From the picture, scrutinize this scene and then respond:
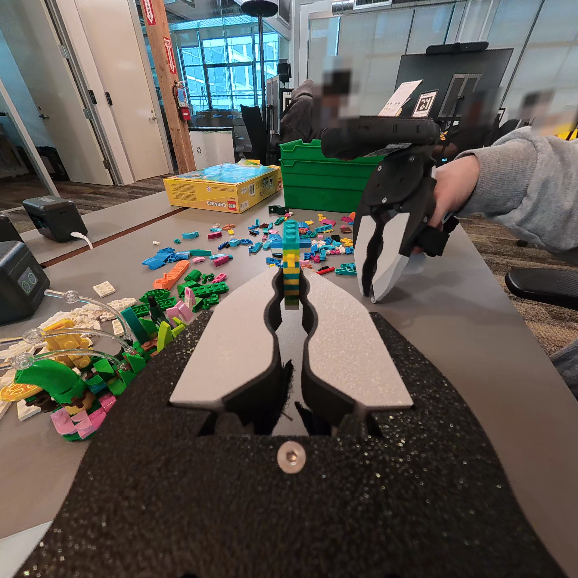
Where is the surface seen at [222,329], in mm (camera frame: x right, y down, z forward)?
(-24, 14, 86)

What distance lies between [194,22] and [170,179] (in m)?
6.355

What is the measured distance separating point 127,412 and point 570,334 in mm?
1899

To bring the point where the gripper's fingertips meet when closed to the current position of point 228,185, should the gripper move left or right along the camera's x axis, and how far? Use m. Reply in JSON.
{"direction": "left", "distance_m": 0.125}

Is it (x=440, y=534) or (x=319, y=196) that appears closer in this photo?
(x=440, y=534)

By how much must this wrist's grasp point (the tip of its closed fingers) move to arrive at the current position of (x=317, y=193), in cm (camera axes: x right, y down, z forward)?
(6.2, -20.2, 39.0)

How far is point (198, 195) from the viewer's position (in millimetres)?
542

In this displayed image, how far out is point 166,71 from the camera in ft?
9.216

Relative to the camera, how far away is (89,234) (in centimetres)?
43.2

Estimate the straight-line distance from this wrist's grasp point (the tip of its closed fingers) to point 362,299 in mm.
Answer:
164

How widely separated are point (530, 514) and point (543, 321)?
172.5 centimetres

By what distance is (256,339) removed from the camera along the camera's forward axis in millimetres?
83

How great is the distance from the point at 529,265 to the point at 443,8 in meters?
6.137

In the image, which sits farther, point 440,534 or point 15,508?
point 15,508

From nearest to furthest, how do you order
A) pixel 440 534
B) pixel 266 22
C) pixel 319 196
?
1. pixel 440 534
2. pixel 319 196
3. pixel 266 22

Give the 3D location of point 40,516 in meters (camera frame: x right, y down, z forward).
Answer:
(-0.128, 0.117, 0.125)

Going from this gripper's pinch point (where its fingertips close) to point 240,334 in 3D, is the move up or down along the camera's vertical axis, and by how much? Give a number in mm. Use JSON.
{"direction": "down", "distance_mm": 25}

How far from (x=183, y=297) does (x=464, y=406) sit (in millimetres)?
270

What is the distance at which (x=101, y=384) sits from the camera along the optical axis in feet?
0.528

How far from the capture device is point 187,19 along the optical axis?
4.321 m

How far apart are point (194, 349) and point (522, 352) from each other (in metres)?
0.279

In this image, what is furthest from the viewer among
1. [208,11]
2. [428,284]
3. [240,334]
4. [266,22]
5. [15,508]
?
[266,22]

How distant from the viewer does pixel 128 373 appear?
0.164m

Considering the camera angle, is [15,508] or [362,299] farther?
[362,299]

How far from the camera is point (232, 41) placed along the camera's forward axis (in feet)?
15.977

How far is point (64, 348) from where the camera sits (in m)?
0.155

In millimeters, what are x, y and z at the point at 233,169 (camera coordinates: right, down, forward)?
(-144, -312, 634)
